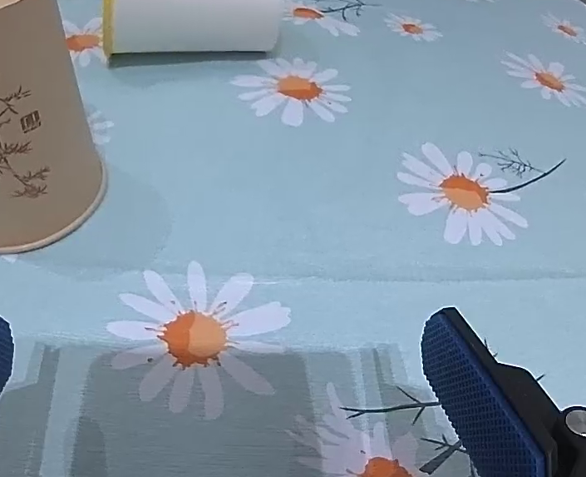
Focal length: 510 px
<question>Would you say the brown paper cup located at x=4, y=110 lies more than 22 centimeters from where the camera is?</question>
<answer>no</answer>
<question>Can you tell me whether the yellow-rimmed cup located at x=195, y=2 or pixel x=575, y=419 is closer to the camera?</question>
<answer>pixel x=575, y=419</answer>
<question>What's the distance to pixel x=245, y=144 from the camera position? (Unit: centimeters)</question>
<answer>22.3</answer>
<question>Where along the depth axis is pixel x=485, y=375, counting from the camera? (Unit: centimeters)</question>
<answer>9.0</answer>
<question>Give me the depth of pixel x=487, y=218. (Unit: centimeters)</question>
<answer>21.1</answer>
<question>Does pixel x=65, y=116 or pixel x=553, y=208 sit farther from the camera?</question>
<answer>pixel x=553, y=208</answer>
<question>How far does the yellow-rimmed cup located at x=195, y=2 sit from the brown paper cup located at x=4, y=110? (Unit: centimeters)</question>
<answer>13.3</answer>
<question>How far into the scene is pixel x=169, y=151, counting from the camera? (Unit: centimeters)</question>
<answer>21.3</answer>
